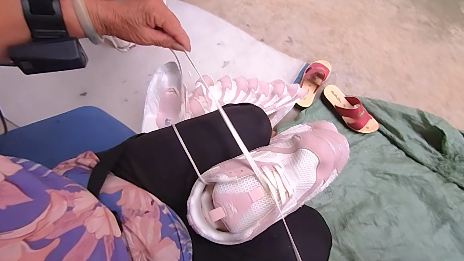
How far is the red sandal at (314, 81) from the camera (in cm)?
87.0
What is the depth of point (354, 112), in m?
0.803
